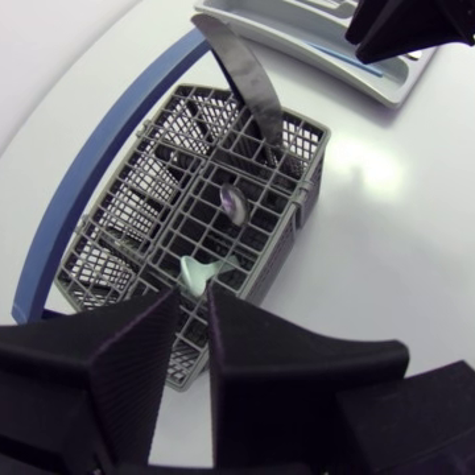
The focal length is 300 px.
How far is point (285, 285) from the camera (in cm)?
29.3
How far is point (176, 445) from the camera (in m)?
0.262
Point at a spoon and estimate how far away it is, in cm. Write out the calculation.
Pixel: (232, 201)
Edge pixels: (224, 185), (243, 224)
Span in the image = sqrt((243 - 224)^2 + (224 - 185)^2) = 43 px
True span ≈ 2.6 cm
Distance from the camera = focal length * true span / span in the image = 300 * 2.6 / 43 = 18.1 cm
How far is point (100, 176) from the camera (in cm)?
12.7
